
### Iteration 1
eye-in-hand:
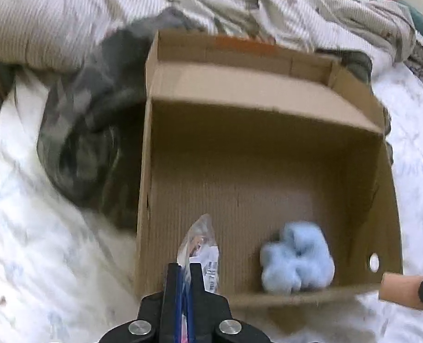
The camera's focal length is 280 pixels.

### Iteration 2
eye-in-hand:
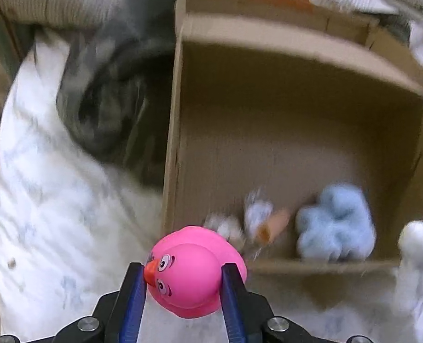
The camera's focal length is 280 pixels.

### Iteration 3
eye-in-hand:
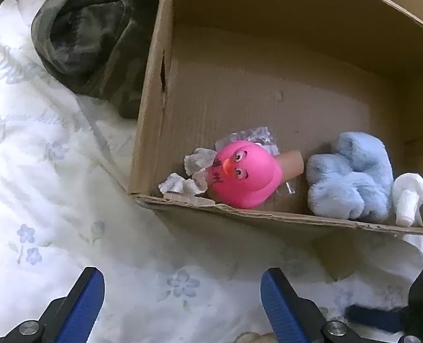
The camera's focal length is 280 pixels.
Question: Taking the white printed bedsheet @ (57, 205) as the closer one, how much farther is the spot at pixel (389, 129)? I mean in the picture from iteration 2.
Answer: Approximately 5.7 centimetres.

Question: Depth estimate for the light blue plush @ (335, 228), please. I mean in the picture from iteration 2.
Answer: Estimated at 23.6 centimetres.

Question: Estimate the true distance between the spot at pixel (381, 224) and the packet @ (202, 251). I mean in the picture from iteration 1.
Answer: ~26.2 centimetres

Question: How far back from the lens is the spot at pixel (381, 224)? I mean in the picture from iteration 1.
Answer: I'd say 29.7 centimetres.

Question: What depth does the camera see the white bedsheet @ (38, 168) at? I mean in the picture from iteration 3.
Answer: It's 20.3 centimetres away.

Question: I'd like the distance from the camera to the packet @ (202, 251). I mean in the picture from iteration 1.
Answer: It's about 14.6 centimetres away.

